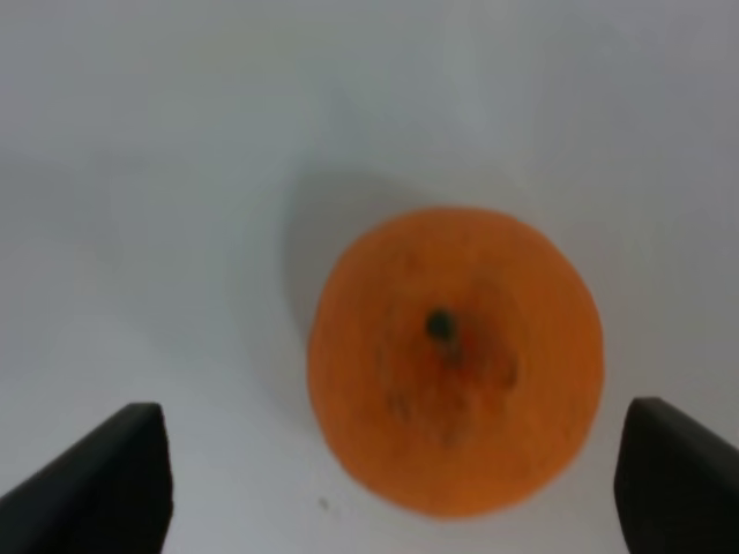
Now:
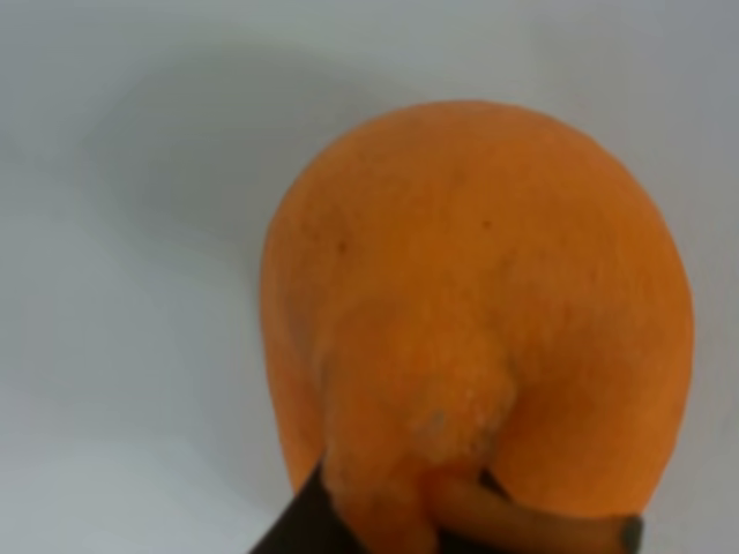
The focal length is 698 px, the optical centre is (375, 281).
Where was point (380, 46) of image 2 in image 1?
[399, 159]
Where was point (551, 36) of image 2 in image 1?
[511, 157]
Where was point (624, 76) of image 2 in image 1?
[559, 184]
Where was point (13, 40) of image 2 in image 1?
[155, 147]
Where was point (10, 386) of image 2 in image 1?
[135, 379]
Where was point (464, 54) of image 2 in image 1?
[454, 166]
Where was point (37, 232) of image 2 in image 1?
[162, 273]
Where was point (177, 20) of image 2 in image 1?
[266, 138]
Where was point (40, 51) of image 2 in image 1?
[173, 154]
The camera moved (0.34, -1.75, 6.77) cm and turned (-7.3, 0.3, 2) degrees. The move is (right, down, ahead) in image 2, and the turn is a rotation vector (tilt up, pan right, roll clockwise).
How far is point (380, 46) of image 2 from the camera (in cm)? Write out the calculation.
Same point in image 1: (399, 159)
Lens distortion: small
With the camera's turn undone = (399, 159) rotated by (7.3, -0.3, -2) degrees = (390, 64)
Disparity in y = 64 − 46 = 18 px
Pixels from centre = 64 − 281 = -217 px
Depth = (focal length × move down − pixels from centre × move ahead) ÷ disparity = (698 × (-1.75) − (-217) × 6.77) ÷ 18 = (-1221.5 − (-1469.09)) ÷ 18 = 247.59 ÷ 18 = 13.8 cm
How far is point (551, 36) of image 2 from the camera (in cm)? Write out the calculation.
Same point in image 1: (511, 157)
Lens distortion: small
With the camera's turn undone = (511, 157) rotated by (7.3, -0.3, -2) degrees = (505, 58)
Disparity in x = 505 − 551 = -46 px
Pixels from centre = 505 − 375 = 130 px
Depth = (focal length × move right − pixels from centre × move ahead) ÷ disparity = (698 × 0.34 − 130 × 6.77) ÷ (-46) = (237.32 − 880.1) ÷ (-46) = -642.78 ÷ (-46) = 14.0 cm
